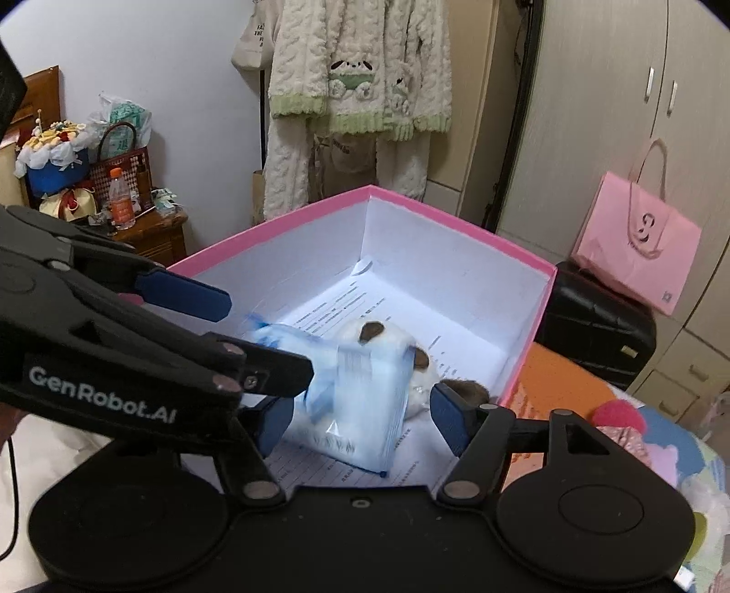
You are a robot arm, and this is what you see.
point <263, 153>/the hanging knitted cardigan at pixel <361, 73> closer to camera - The hanging knitted cardigan at pixel <361, 73>.
sensor-to-black suitcase at pixel <593, 329> distance - 27.1 inches.
estimated depth of the box at pixel <455, 223> - 11.6 inches.
point <626, 196> distance from viewpoint - 24.0 inches.
point <245, 99> depth beyond point <422, 284> - 28.6 inches.
camera range to point <135, 178> - 29.5 inches.
camera-to-point <273, 170> distance - 30.9 inches.
